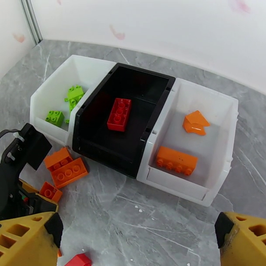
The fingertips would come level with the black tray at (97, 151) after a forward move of 7.2 in.
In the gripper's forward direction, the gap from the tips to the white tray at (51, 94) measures 11.5 in.
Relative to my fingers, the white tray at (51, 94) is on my left.
